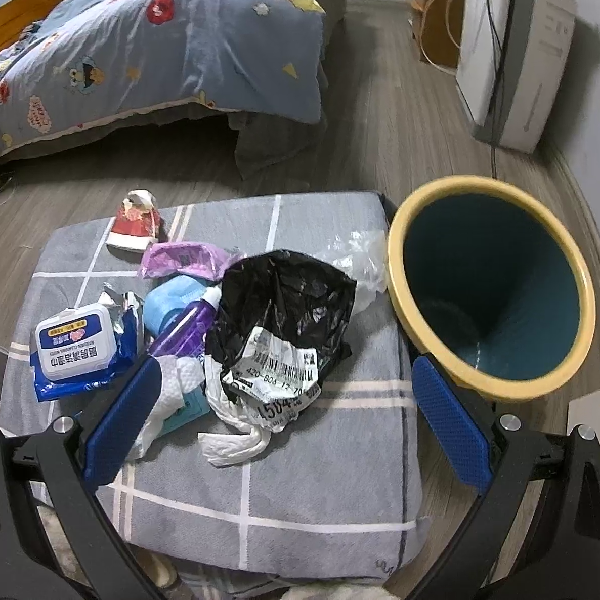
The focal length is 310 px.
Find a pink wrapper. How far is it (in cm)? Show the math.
Position in the image: (193, 258)
Edges: (191, 276), (193, 242)
Size in the image = √((193 - 191)² + (276 - 242)²) = 34 px
Actual size ≈ 3.6 cm
Distance = focal length · actual size / size in the image = 310 · 3.6 / 34 = 32.8 cm
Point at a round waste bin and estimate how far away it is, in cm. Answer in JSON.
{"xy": [491, 288], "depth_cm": 41.4}
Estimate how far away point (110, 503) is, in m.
0.210
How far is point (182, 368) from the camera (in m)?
0.238
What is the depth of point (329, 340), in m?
0.241
